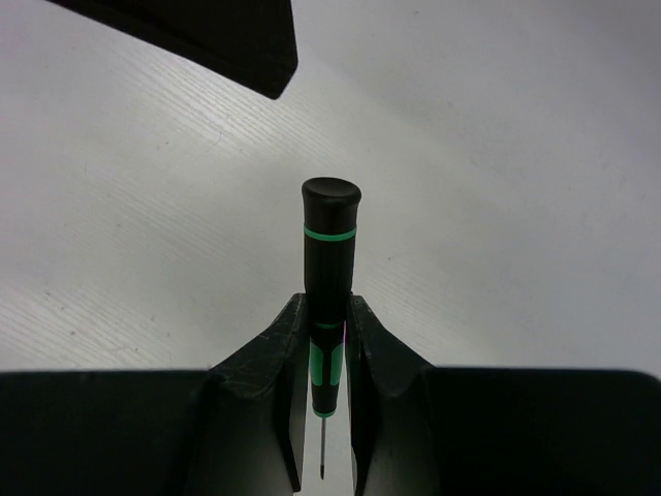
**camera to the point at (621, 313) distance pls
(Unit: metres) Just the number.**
0.346

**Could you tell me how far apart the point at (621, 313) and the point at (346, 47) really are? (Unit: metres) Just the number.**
0.325

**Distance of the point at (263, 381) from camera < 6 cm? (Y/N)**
N

